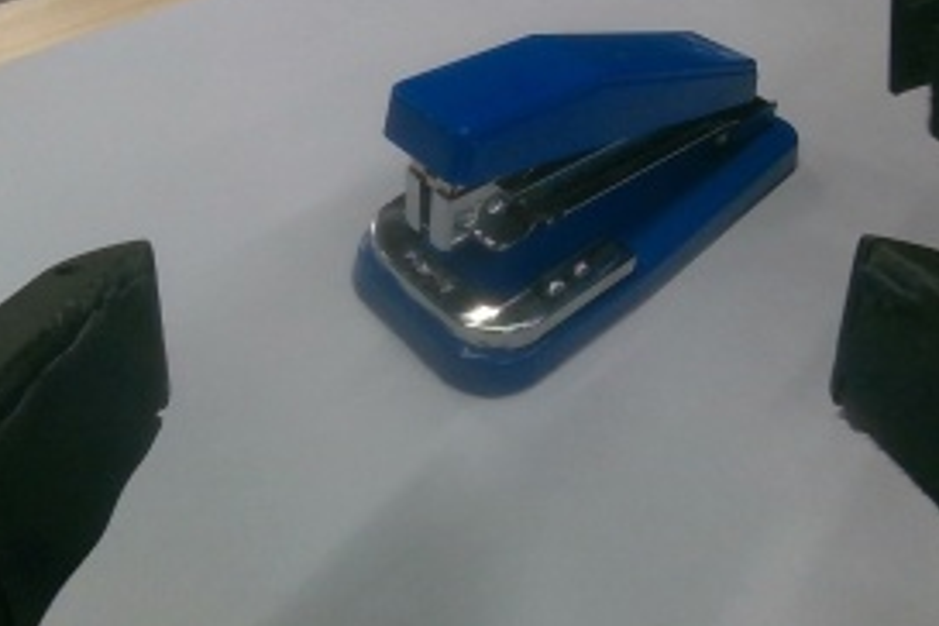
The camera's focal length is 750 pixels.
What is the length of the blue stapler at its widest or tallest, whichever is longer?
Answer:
It's about 11.4 cm long.
